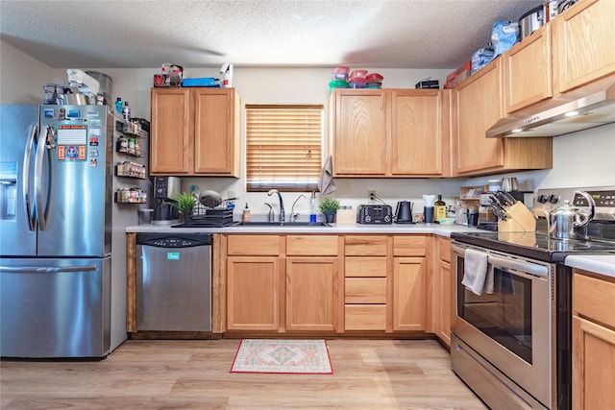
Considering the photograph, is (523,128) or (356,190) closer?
(523,128)

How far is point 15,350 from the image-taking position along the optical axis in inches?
87.2

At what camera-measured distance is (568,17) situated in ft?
5.47

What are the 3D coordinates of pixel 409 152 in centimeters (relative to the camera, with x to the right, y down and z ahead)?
(94, -49, 288)

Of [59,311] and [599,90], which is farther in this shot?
[59,311]

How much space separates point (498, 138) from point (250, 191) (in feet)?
7.23

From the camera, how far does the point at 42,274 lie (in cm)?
219

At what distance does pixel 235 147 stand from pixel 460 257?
2117 mm

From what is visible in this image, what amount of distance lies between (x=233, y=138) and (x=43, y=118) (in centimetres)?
136

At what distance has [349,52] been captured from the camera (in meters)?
2.87

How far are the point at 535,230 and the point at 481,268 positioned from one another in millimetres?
798

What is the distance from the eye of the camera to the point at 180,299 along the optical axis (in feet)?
8.24

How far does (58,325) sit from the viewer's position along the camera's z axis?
221 centimetres

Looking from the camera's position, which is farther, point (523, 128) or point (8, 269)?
point (8, 269)

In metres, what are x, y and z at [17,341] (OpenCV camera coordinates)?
(-2.05, 0.96, 2.21)

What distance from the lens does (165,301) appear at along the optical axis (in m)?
2.52

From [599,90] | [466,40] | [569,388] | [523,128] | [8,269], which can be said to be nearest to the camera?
[569,388]

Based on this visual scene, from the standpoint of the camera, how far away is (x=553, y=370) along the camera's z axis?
1267mm

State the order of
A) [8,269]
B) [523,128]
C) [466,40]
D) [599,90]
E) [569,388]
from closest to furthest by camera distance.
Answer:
[569,388] → [599,90] → [523,128] → [8,269] → [466,40]

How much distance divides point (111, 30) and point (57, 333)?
2.36 meters

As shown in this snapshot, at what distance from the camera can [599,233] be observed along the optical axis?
174cm

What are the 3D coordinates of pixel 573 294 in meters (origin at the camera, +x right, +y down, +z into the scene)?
(1.04, 0.35, 1.23)

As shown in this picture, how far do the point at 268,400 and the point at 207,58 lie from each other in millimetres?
2908
